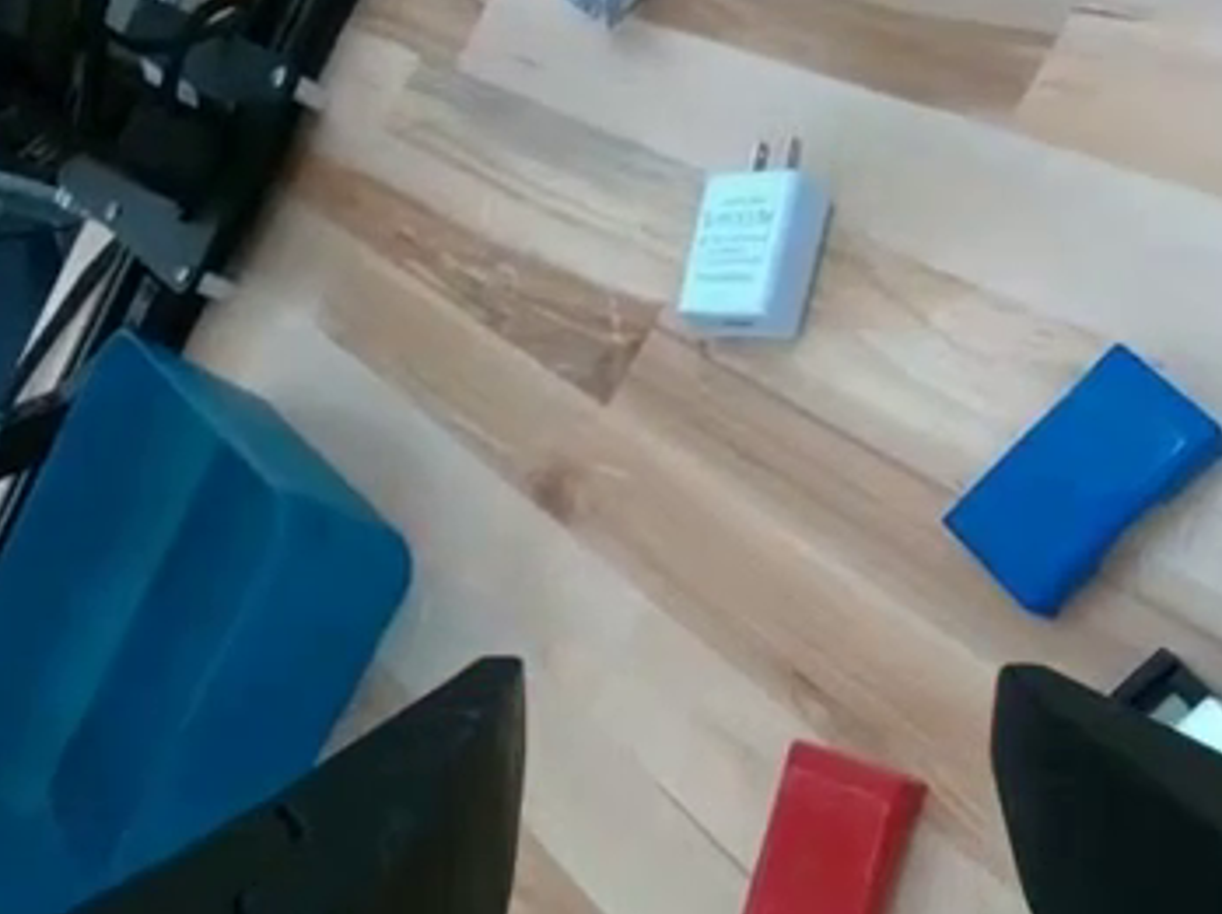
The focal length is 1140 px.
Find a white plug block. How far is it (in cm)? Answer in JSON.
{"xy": [761, 225], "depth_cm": 34.7}
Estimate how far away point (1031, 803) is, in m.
0.096
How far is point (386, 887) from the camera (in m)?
0.068
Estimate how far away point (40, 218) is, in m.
1.573
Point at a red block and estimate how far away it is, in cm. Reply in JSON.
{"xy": [845, 807], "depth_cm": 29.5}
